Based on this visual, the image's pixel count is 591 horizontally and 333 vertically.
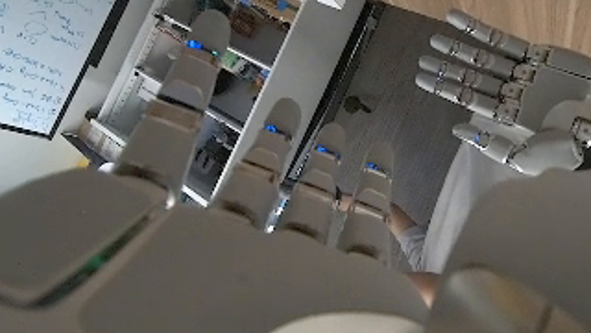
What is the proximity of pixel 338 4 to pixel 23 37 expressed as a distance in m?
1.594

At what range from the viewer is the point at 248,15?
219.4cm

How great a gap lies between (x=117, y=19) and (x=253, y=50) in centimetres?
62.9

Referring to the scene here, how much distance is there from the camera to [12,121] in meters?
1.986

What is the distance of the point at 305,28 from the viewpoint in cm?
177.5

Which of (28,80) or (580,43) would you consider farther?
(28,80)

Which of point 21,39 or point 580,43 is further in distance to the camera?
point 21,39

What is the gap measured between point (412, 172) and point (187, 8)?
1463mm

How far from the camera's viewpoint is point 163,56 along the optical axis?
233.6 centimetres

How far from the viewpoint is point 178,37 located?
2.241 meters

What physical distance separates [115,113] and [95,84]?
0.528 ft

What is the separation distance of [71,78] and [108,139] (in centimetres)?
33.5

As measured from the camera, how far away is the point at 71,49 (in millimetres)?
2015

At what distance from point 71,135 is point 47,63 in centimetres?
46.5

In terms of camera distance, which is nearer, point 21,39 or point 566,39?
point 566,39

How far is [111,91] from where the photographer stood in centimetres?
229.4

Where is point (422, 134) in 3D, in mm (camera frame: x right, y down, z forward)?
(581, -136, 1782)

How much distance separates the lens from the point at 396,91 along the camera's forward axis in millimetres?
1888

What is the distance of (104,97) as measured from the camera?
2.347m

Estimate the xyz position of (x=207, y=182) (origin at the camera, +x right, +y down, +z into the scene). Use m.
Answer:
(-0.391, 0.062, 2.056)

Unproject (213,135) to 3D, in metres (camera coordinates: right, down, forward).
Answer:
(-0.370, -0.140, 2.058)
